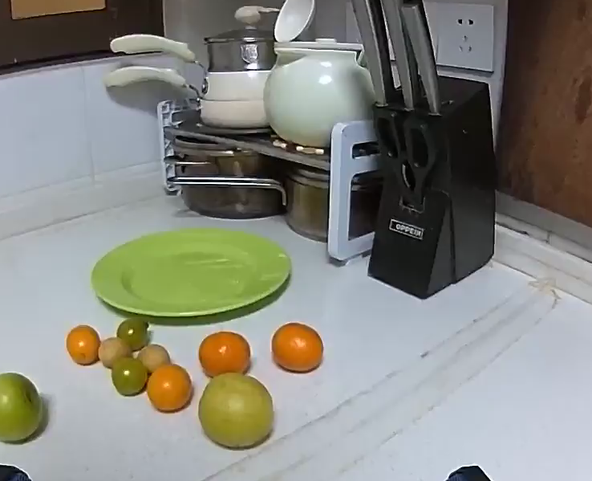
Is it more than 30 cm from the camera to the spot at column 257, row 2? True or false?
true
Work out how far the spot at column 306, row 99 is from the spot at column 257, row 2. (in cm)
approximately 31.4 cm
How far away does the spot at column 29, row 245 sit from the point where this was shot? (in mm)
approximately 644 mm
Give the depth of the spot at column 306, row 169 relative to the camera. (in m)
approximately 0.641 m
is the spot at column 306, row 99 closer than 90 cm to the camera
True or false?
true
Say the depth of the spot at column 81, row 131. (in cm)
approximately 73.2 cm
